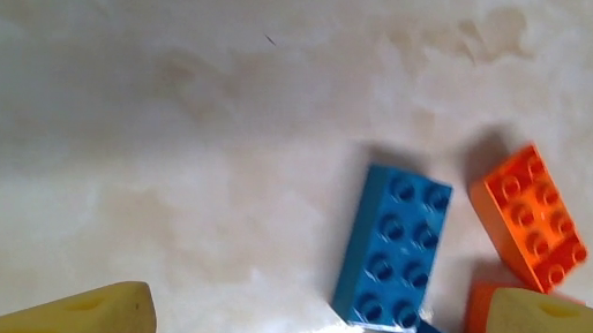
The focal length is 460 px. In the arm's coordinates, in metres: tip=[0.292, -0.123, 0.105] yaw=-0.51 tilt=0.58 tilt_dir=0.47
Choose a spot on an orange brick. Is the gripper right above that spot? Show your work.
Orange brick: pixel (528, 217)
Where the gripper would land: (241, 232)
Offset right in the picture ≈ 0.122 m
Offset up in the picture ≈ 0.004 m
Picture right, in the arm's axes = (cos(yaw), sin(yaw)) = (cos(-0.51), sin(-0.51)) = (0.873, -0.488)
Picture up, in the arm's axes = (-sin(yaw), cos(yaw)) = (0.488, 0.873)
Move = offset right × picture right + offset up × picture up = 0.122 × (0.873, -0.488) + 0.004 × (0.488, 0.873) = (0.108, -0.056) m
Target = tip + move = (0.292, -0.123) + (0.108, -0.056) = (0.400, -0.179) m
Distance to move = √(0.108² + (-0.056)²) = 0.122 m
Lined up (within 0.02 m)? 0.122 ≥ 0.02, so no
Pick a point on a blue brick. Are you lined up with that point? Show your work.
Blue brick: pixel (393, 248)
Where the gripper would land: (241, 232)
Offset right in the picture ≈ 0.057 m
Offset up in the picture ≈ -0.006 m
Picture right, in the arm's axes = (cos(yaw), sin(yaw)) = (cos(-0.51), sin(-0.51)) = (0.873, -0.488)
Picture up, in the arm's axes = (-sin(yaw), cos(yaw)) = (0.488, 0.873)
Move = offset right × picture right + offset up × picture up = 0.057 × (0.873, -0.488) + (-0.006) × (0.488, 0.873) = (0.047, -0.033) m
Target = tip + move = (0.292, -0.123) + (0.047, -0.033) = (0.339, -0.156) m
Distance to move = √(0.047² + (-0.033)²) = 0.057 m
Lined up (within 0.02 m)? 0.057 ≥ 0.02, so no
